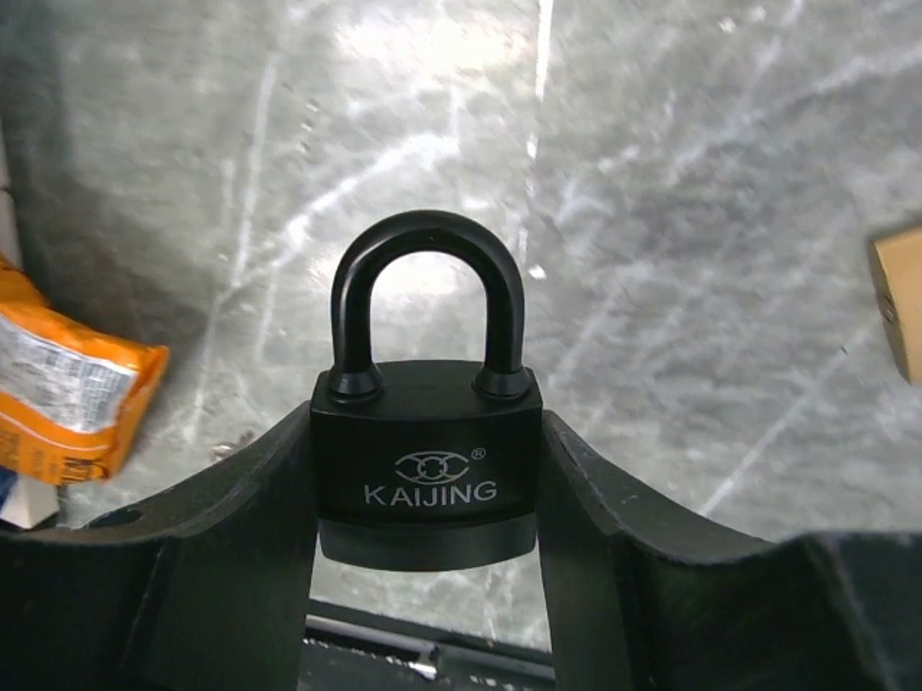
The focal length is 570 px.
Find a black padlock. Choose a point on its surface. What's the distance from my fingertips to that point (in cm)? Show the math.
Where the fingertips would meet: pixel (436, 416), depth ≈ 14.9 cm
Black padlock: pixel (427, 432), depth ≈ 12.5 cm
Forward = object depth - fingertip depth = 12.5 - 14.9 = -2.4 cm
Right of the fingertips ≈ -0.1 cm
Down from the fingertips ≈ 0.1 cm
Straight-line distance = √(forward² + right² + down²) = √((-2.4)² + (-0.1)² + 0.1²) = 2.4 cm
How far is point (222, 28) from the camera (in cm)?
25.0
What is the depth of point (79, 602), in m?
0.05
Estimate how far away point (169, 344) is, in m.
0.33
